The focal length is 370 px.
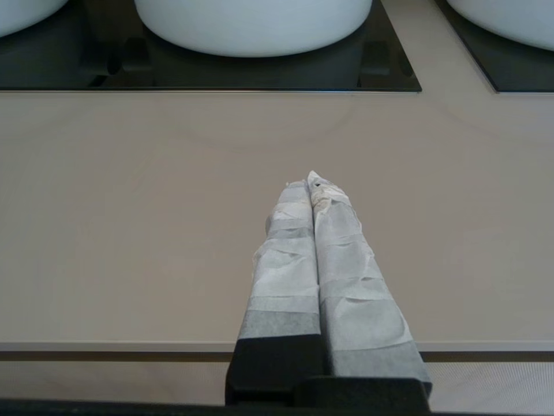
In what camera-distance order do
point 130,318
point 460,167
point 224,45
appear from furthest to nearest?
point 224,45 > point 460,167 > point 130,318

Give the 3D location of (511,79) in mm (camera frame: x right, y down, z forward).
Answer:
(265, -145, 414)

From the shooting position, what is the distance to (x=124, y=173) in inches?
12.73

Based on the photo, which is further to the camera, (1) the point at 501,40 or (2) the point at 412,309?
(1) the point at 501,40

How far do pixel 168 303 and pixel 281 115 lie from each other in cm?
21.4

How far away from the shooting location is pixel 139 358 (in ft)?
0.749

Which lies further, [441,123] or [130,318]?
[441,123]

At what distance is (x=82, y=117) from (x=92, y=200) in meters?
0.115

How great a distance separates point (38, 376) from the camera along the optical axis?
227mm

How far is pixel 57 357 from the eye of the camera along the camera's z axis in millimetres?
228

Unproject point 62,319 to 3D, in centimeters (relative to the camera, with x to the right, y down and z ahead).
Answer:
(-14.0, 7.3, 24.2)

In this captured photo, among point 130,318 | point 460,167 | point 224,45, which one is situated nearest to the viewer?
point 130,318

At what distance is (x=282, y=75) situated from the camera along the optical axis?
1.356 ft

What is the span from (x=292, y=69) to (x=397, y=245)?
0.801 ft

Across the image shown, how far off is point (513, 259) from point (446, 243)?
49mm

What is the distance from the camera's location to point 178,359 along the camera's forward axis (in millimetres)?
228

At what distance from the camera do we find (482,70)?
16.83 inches

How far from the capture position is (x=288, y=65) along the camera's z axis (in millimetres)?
426

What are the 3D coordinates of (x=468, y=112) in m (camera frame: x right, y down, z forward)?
(0.197, -0.098, 0.378)

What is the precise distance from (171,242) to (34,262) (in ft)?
0.321

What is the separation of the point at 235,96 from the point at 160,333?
25.2cm

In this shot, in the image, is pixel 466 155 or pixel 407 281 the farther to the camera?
pixel 466 155

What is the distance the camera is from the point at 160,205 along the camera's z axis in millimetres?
300
